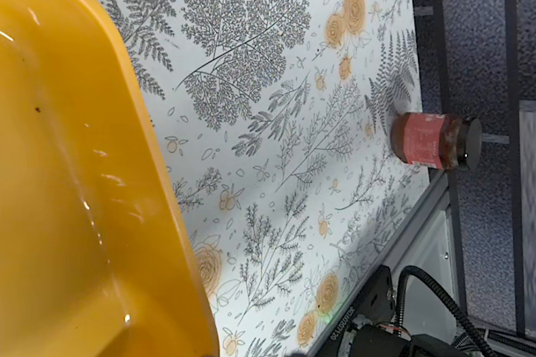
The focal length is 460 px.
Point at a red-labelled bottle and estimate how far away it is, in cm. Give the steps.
Pixel: (440, 141)
Edge pixels: (434, 167), (437, 114)
Size in the image = √((437 − 434)² + (167 − 114)²) = 53 px
True size ≈ 5.4 cm
Depth = focal length × true size / size in the image = 460 × 5.4 / 53 = 46.9 cm
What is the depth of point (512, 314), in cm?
70.8
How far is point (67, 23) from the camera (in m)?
0.20
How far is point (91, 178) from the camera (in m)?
0.25
